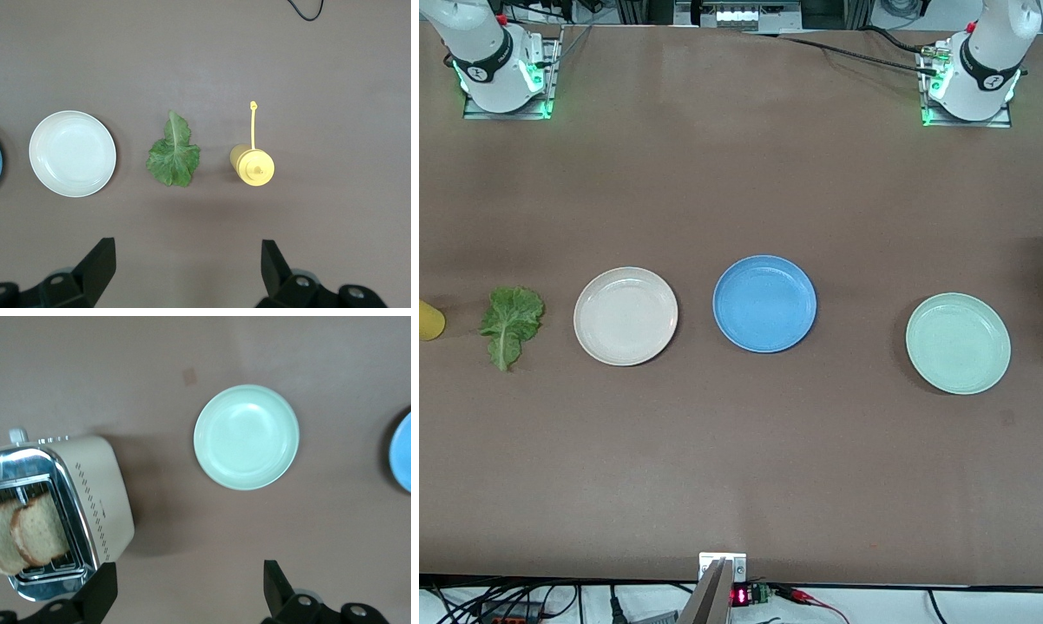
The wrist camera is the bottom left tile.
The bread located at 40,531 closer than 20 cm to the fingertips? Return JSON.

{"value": false}

